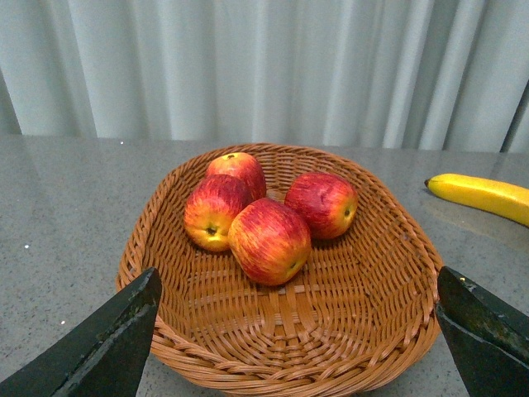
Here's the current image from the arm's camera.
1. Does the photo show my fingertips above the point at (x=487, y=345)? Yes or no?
yes
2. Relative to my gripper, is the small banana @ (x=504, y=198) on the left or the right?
right
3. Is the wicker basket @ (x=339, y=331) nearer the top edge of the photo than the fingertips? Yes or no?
no
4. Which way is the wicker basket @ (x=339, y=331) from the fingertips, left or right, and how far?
4.8cm to the right
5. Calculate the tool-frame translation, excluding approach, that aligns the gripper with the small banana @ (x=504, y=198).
29.9cm to the right, 13.4cm down
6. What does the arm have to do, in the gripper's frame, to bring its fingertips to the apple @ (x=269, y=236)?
0.5cm to the left, 8.2cm down, 13.5cm forward
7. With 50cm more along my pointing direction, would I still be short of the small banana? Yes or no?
no
